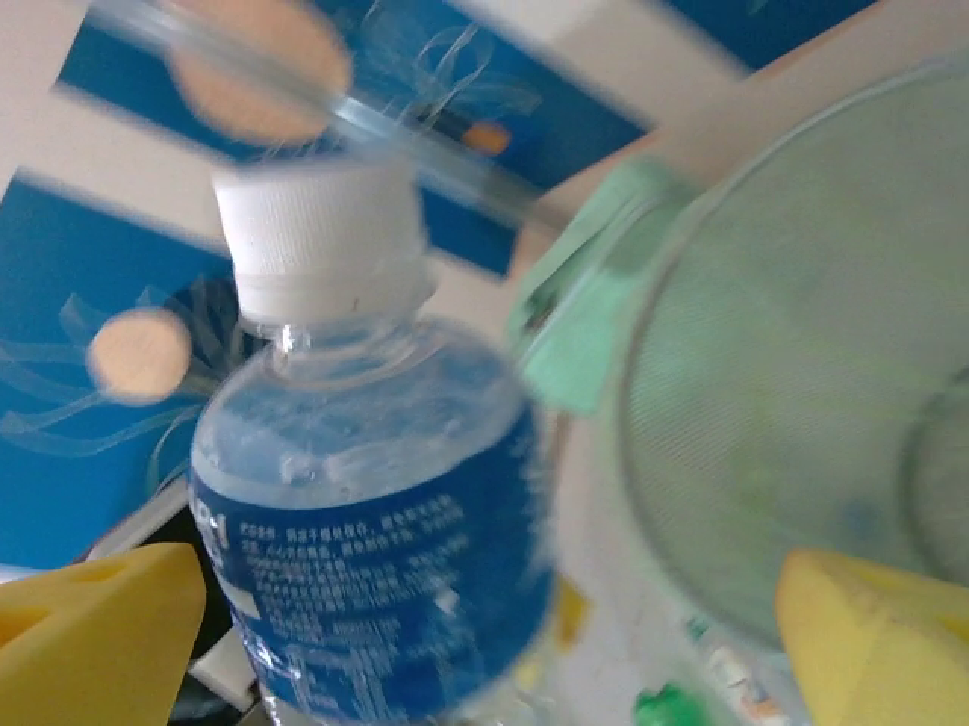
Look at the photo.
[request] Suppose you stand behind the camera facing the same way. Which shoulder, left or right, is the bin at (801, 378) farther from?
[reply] left
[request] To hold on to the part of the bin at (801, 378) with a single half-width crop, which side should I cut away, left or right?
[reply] left
